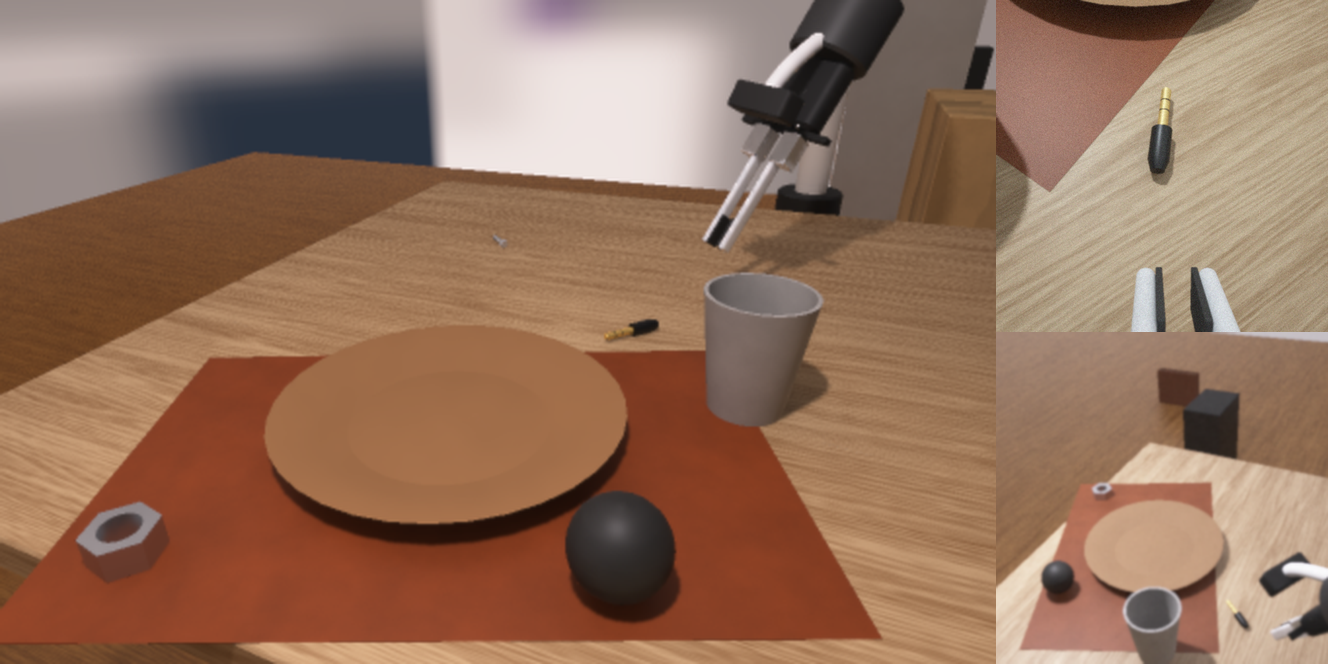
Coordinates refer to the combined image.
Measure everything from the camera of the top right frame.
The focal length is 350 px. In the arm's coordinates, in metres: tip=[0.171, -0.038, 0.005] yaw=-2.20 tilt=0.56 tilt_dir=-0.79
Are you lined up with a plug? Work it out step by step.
Plug: at (1161, 137)
Spot straight below the gripper: (1153, 298)
Error right in the image ≈ 0.003 m
Error up in the image ≈ 0.086 m
Image right, in the arm's axes = (cos(yaw), sin(yaw)) = (cos(-2.20), sin(-2.20)) = (-0.589, -0.808)
Image up, in the arm's axes = (-sin(yaw), cos(yaw)) = (0.808, -0.589)
Move = error right × image right + error up × image up = 0.003 × (-0.589, -0.808) + 0.086 × (0.808, -0.589) = (0.068, -0.053) m
Target = tip + move = (0.171, -0.038) + (0.068, -0.053) = (0.239, -0.091) m
Distance to move = √(0.068² + (-0.053)²) = 0.086 m
Lined up (within 0.02 m)? 0.086 ≥ 0.02, so no
